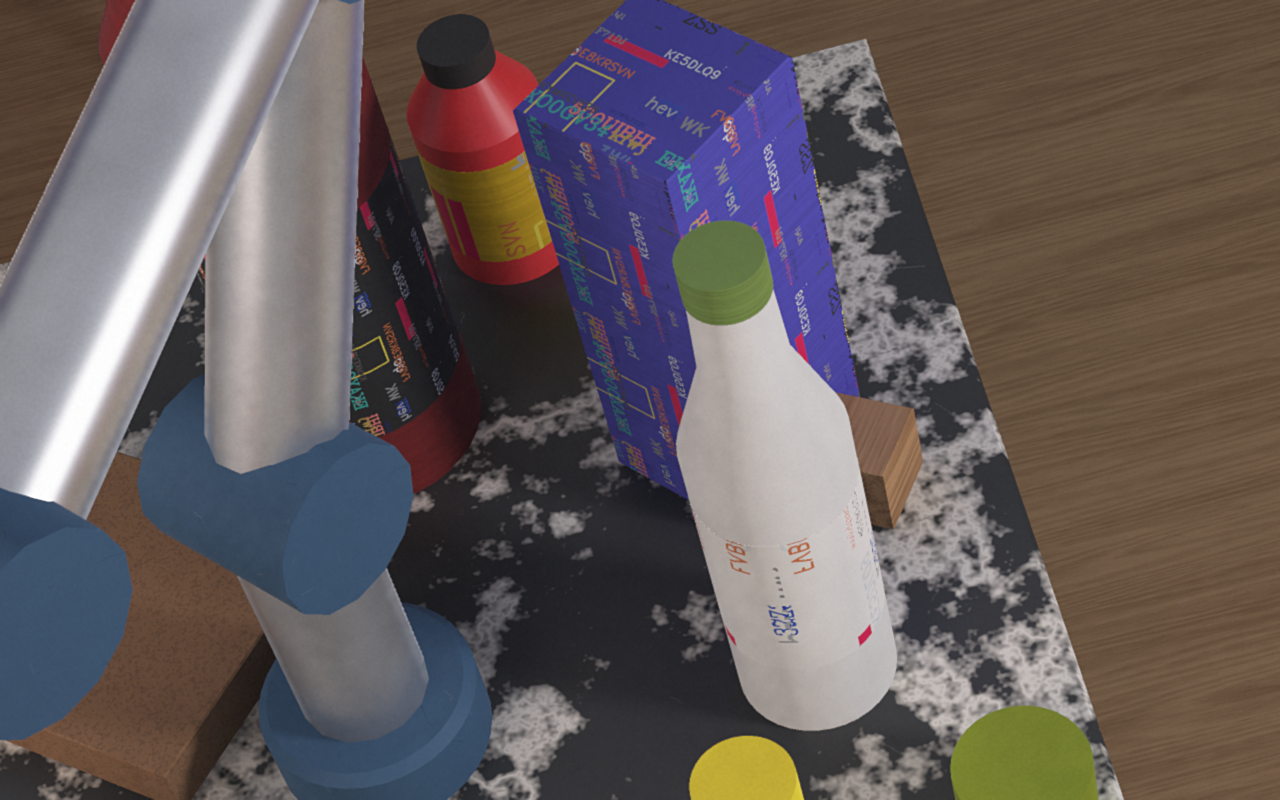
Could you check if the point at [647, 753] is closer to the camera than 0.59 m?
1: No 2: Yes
1
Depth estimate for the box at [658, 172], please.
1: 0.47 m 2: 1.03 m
2
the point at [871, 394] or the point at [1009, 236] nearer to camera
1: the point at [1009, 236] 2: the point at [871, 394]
2
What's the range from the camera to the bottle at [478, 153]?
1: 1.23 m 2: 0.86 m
1
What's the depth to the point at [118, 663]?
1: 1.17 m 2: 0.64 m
1
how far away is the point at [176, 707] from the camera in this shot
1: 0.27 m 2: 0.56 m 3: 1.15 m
3
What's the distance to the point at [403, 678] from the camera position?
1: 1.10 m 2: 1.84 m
1
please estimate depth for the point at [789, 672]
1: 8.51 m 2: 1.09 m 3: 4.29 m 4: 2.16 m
2
